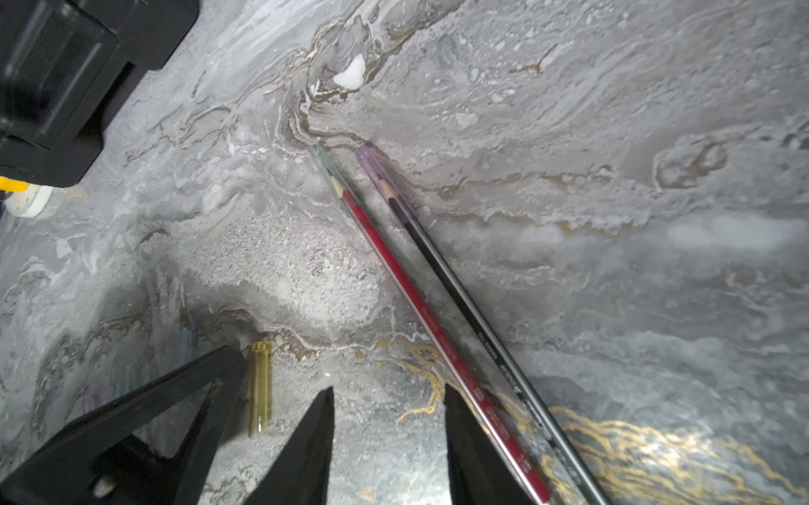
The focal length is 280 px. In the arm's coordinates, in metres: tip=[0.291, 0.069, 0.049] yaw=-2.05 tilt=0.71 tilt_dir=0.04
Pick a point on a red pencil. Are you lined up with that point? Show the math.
Red pencil: at (421, 306)
Where the gripper would land if it went straight down: (428, 375)
Error right in the picture ≈ -0.002 m
Error up in the picture ≈ 0.030 m
Picture right, in the arm's axes = (cos(yaw), sin(yaw)) = (cos(-2.05), sin(-2.05)) = (-0.461, -0.887)
Picture up, in the arm's axes = (-sin(yaw), cos(yaw)) = (0.887, -0.461)
Move = error right × picture right + error up × picture up = -0.002 × (-0.461, -0.887) + 0.030 × (0.887, -0.461) = (0.028, -0.012) m
New position = tip + move = (0.291, 0.069) + (0.028, -0.012) = (0.319, 0.057) m
Distance to move = √(0.028² + (-0.012)²) = 0.030 m
Lined up (within 0.02 m)? 0.030 ≥ 0.02, so no
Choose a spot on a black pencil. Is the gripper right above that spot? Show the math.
Black pencil: at (459, 279)
Where the gripper would land if it went straight down: (428, 375)
Error right in the picture ≈ 0.015 m
Error up in the picture ≈ 0.042 m
Picture right, in the arm's axes = (cos(yaw), sin(yaw)) = (cos(-2.05), sin(-2.05)) = (-0.461, -0.887)
Picture up, in the arm's axes = (-sin(yaw), cos(yaw)) = (0.887, -0.461)
Move = error right × picture right + error up × picture up = 0.015 × (-0.461, -0.887) + 0.042 × (0.887, -0.461) = (0.030, -0.033) m
New position = tip + move = (0.291, 0.069) + (0.030, -0.033) = (0.321, 0.036) m
Distance to move = √(0.030² + (-0.033)²) = 0.045 m
Lined up (within 0.02 m)? 0.045 ≥ 0.02, so no
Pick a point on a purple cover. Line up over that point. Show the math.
Purple cover: at (372, 163)
Where the gripper would land if it went straight down: (428, 375)
Error right in the picture ≈ -0.027 m
Error up in the picture ≈ 0.098 m
Picture right, in the arm's axes = (cos(yaw), sin(yaw)) = (cos(-2.05), sin(-2.05)) = (-0.461, -0.887)
Picture up, in the arm's axes = (-sin(yaw), cos(yaw)) = (0.887, -0.461)
Move = error right × picture right + error up × picture up = -0.027 × (-0.461, -0.887) + 0.098 × (0.887, -0.461) = (0.099, -0.021) m
New position = tip + move = (0.291, 0.069) + (0.099, -0.021) = (0.390, 0.048) m
Distance to move = √(0.099² + (-0.021)²) = 0.101 m
Lined up to begin with (within 0.02 m)? 0.101 ≥ 0.02, so no
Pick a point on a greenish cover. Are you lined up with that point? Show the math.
Greenish cover: at (324, 163)
Where the gripper would land if it went straight down: (428, 375)
Error right in the picture ≈ -0.060 m
Error up in the picture ≈ 0.104 m
Picture right, in the arm's axes = (cos(yaw), sin(yaw)) = (cos(-2.05), sin(-2.05)) = (-0.461, -0.887)
Picture up, in the arm's axes = (-sin(yaw), cos(yaw)) = (0.887, -0.461)
Move = error right × picture right + error up × picture up = -0.060 × (-0.461, -0.887) + 0.104 × (0.887, -0.461) = (0.120, 0.005) m
New position = tip + move = (0.291, 0.069) + (0.120, 0.005) = (0.411, 0.074) m
Distance to move = √(0.120² + 0.005²) = 0.120 m
Lined up (within 0.02 m)? 0.120 ≥ 0.02, so no
